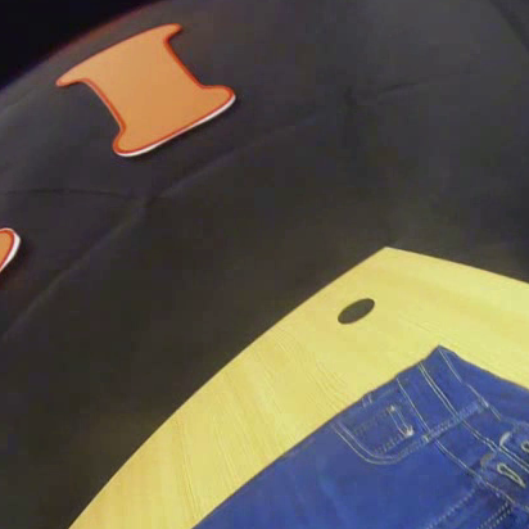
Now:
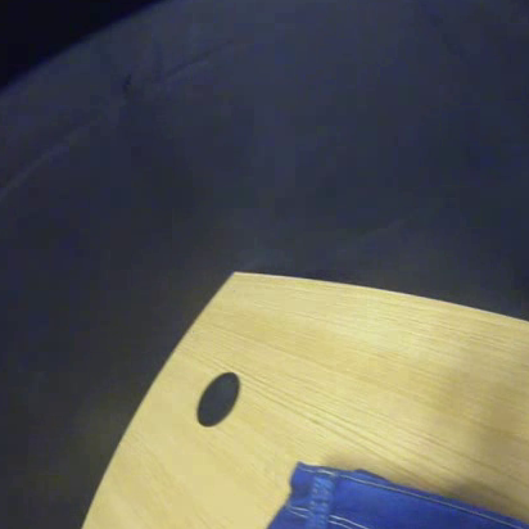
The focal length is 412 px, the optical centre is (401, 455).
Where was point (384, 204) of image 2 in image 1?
[507, 225]
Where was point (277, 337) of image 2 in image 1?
[411, 285]
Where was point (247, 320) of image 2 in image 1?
[389, 274]
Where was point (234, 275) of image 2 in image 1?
[386, 249]
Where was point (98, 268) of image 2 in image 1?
[301, 211]
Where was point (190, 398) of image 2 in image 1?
[335, 309]
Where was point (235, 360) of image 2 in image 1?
[375, 293]
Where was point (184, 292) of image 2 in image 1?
[351, 248]
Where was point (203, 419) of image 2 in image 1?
[342, 320]
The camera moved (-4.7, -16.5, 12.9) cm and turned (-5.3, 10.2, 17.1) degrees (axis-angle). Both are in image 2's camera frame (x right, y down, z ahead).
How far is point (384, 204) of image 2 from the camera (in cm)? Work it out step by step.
Match in image 1: (507, 225)
Lens distortion: too large to triangulate
Depth ≈ 42.8 cm
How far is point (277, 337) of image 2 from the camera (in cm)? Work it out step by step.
Match in image 1: (411, 285)
Lens distortion: too large to triangulate
Depth ≈ 34.7 cm
